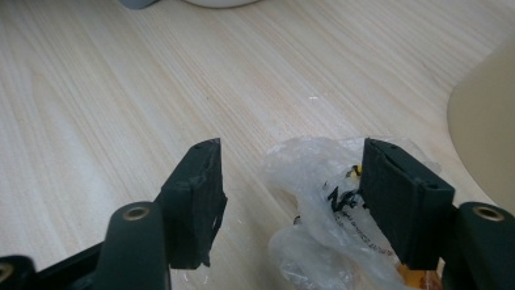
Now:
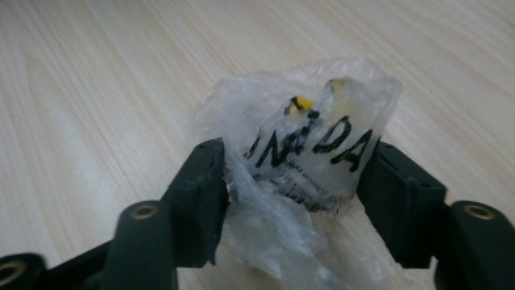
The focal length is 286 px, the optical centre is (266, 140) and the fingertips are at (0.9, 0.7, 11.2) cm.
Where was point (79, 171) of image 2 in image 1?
[76, 166]
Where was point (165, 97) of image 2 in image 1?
[151, 109]
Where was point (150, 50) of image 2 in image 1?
[139, 71]
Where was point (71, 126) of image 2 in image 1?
[70, 130]
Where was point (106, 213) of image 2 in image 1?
[103, 205]
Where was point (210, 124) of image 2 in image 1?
[187, 131]
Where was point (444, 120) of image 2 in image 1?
[371, 134]
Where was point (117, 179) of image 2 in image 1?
[109, 173]
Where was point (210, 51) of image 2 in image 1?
[190, 74]
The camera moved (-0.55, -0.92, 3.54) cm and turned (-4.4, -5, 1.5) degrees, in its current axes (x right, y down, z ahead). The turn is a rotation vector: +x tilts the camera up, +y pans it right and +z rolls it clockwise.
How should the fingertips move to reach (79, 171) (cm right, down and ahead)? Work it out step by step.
In image 1: (76, 166)
Lens distortion: small
With the camera's turn undone = (76, 166) rotated by (4.4, 5, -1.5) degrees = (111, 148)
Shift in x = 111 - 79 = 32 px
Pixels from centre = 111 - 266 = -155 px
Depth = (focal length · move right - pixels from centre · move ahead) / shift = (286 · (-0.55) - (-155) · 3.54) / 32 = (-157.3 - (-548.7)) / 32 = 391.4 / 32 = 12.2 cm
Right of the camera = (x - centre x) · depth / focal length = (79 - 266) · 12.2 / 286 = -8.0 cm
Down from the camera = (y - centre y) · depth / focal length = (171 - 140) · 12.2 / 286 = 1.3 cm
Offset = (right, down, depth) - fingertips = (-8.0, 1.3, 12.2) - (0.9, 0.7, 11.2) = (-8.9, 0.6, 1.0) cm
Between the fingers? no
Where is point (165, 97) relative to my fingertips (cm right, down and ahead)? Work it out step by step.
In image 1: (151, 109)
Lens distortion: small
With the camera's turn undone = (151, 109) rotated by (4.4, 5, -1.5) degrees = (177, 90)
Shift in x = 177 - 165 = 12 px
Pixels from centre = 177 - 266 = -89 px
Depth = (focal length · move right - pixels from centre · move ahead) / shift = (286 · (-0.55) - (-89) · 3.54) / 12 = (-157.3 - (-315.06)) / 12 = 157.76 / 12 = 13.1 cm
Right of the camera = (x - centre x) · depth / focal length = (165 - 266) · 13.1 / 286 = -4.6 cm
Down from the camera = (y - centre y) · depth / focal length = (97 - 140) · 13.1 / 286 = -2.0 cm
Offset = (right, down, depth) - fingertips = (-4.6, -2.0, 13.1) - (0.9, 0.7, 11.2) = (-5.5, -2.7, 1.9) cm
Between the fingers? no
